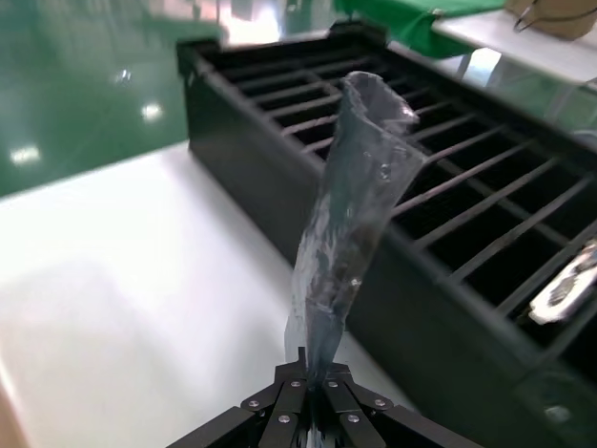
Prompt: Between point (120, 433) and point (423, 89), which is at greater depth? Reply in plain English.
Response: Point (423, 89) is farther.

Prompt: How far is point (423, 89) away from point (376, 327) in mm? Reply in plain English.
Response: Somewhere around 362 mm.

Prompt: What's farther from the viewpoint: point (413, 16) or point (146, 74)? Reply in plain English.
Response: Farther: point (146, 74)

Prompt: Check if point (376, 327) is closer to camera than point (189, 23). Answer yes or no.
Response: yes

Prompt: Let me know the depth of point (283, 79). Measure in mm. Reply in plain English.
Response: Point (283, 79) sits about 502 mm away.

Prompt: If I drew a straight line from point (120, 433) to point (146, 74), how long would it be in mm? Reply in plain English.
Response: Straight line: 2613 mm.

